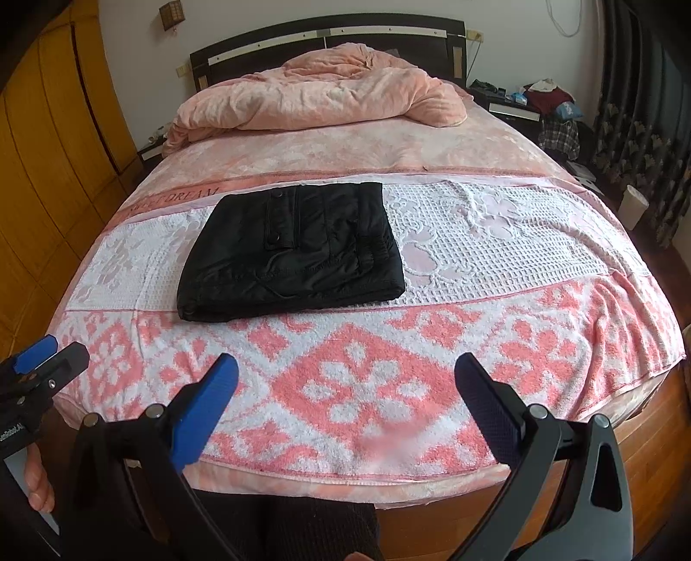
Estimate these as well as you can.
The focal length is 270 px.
Question: The spot at [262, 76]: how much farther than the spot at [441, 252]? Tell me briefly.
Answer: 526 millimeters more distance.

Question: Depth estimate for the spot at [177, 178], please. Tell me briefly.
Answer: Approximately 755 millimeters.

Question: depth check: the spot at [376, 266] vs the spot at [194, 149], which is farther
Tell me briefly.
Answer: The spot at [194, 149], it's more distant.

Question: From this vantage point, how far off is the spot at [309, 118]? Tell me briefly.
Answer: Around 813 millimeters.

Question: please estimate depth for the spot at [226, 234]
Tell me briefly.
Answer: Roughly 366 millimeters from the viewpoint.

